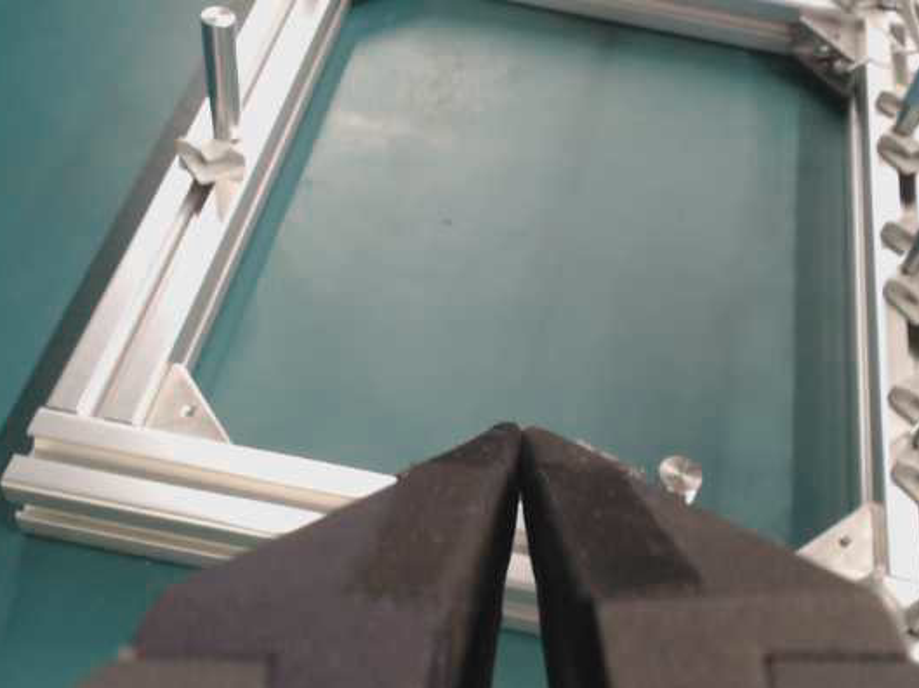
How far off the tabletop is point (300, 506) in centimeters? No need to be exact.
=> 2 cm
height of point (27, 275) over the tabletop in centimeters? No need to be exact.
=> 0 cm
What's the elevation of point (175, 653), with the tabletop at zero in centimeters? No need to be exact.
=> 26 cm
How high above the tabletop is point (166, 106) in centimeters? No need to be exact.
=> 0 cm
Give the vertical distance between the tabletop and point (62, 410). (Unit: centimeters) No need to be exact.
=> 3 cm
